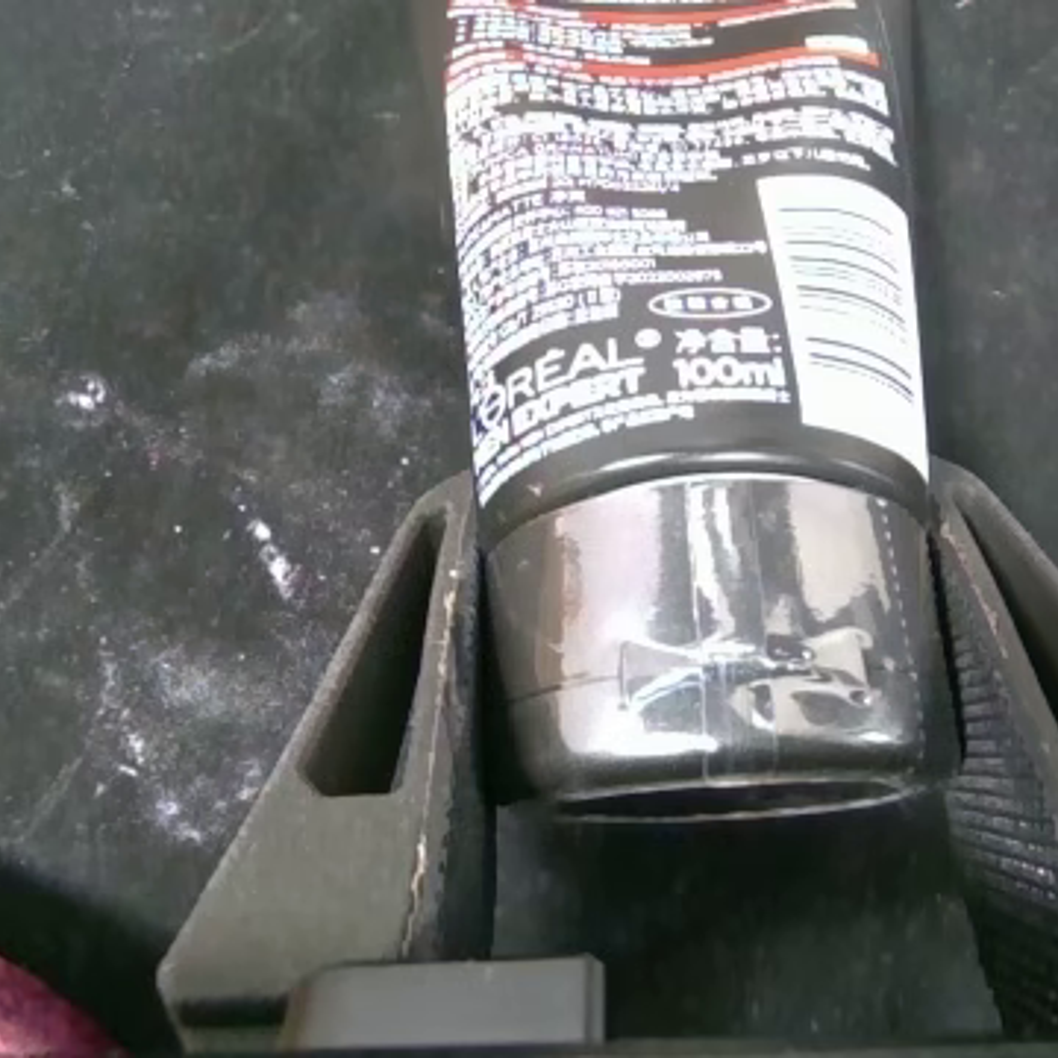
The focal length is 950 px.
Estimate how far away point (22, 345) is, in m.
0.135
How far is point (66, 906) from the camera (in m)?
0.120
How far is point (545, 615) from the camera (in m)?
0.091
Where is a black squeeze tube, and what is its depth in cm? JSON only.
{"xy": [697, 362], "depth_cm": 9.5}
